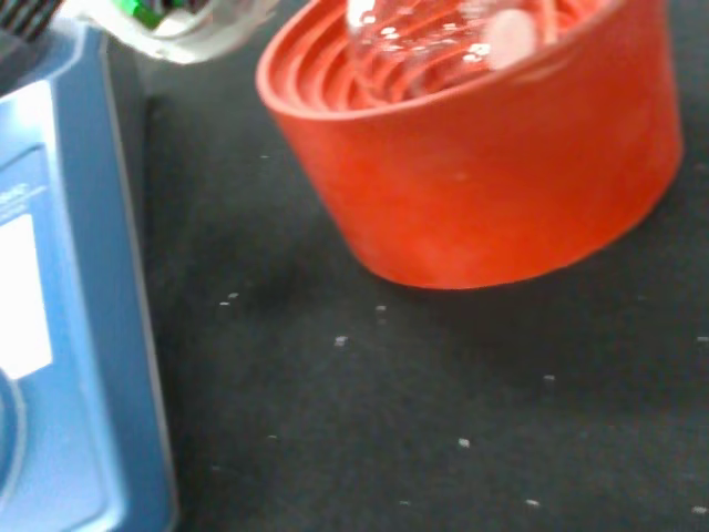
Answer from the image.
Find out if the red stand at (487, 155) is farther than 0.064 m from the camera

Yes

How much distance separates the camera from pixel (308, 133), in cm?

14.5 cm

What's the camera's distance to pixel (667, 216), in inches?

5.9 in

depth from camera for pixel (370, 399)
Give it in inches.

5.7 in

